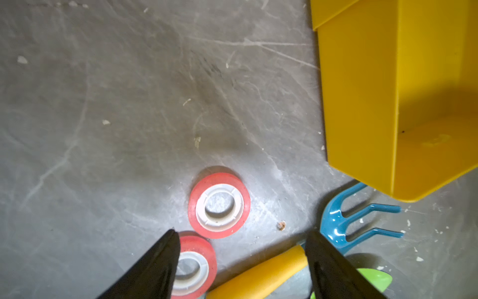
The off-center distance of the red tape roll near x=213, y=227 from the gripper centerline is two centimetres left.
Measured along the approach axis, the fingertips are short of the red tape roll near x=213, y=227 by four centimetres.
